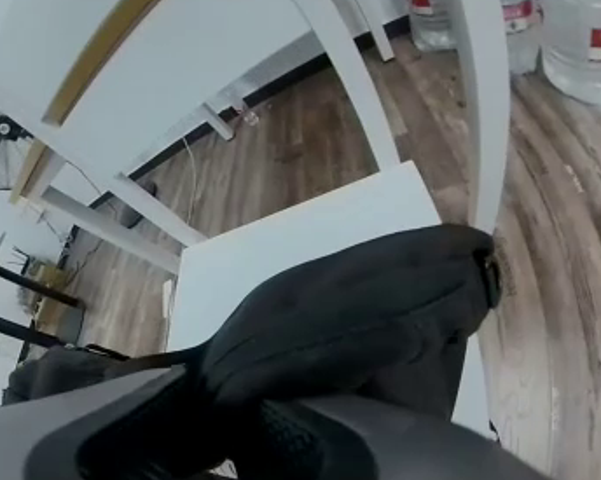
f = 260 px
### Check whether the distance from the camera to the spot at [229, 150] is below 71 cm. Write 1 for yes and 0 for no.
0

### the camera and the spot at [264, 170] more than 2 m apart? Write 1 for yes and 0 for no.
0

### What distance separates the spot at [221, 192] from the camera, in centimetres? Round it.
Around 130 cm

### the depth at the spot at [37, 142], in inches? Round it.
Around 12 in

